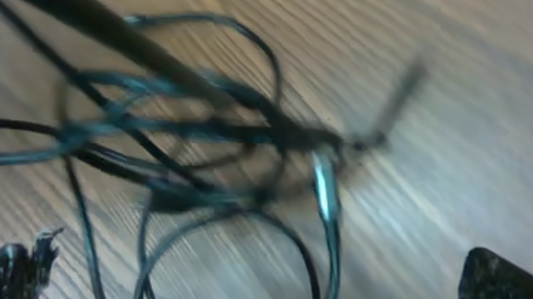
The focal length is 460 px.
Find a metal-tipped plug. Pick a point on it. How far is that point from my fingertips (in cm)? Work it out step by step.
Where the fingertips would meet: at (254, 269), depth ~ 9.5 cm
Metal-tipped plug: at (323, 155), depth ~ 30.0 cm
Ahead = object depth - fingertip depth = 30.0 - 9.5 = 20.5 cm
Right of the fingertips ~ 4.5 cm
Down from the fingertips ~ 0.1 cm
Total distance = sqrt(ahead**2 + right**2 + down**2) = sqrt(20.5**2 + 4.5**2 + 0.1**2) = 21.0 cm
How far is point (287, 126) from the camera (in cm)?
31.1
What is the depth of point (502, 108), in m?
0.288
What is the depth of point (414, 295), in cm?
26.7
